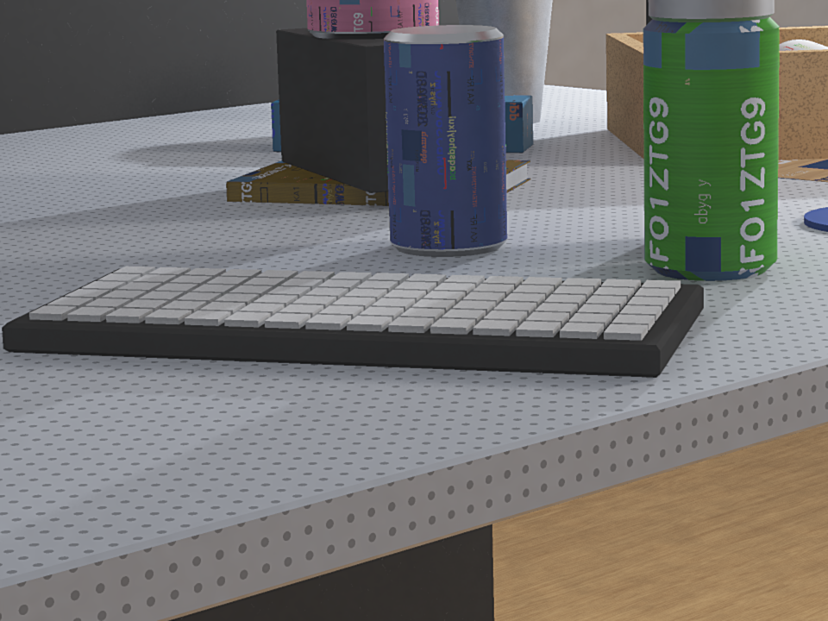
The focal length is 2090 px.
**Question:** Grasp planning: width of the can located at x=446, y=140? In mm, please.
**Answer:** 64 millimeters

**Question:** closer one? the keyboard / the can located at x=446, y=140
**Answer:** the keyboard

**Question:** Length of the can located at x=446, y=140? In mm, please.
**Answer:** 126 millimeters

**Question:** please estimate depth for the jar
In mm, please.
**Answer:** 1045 millimeters

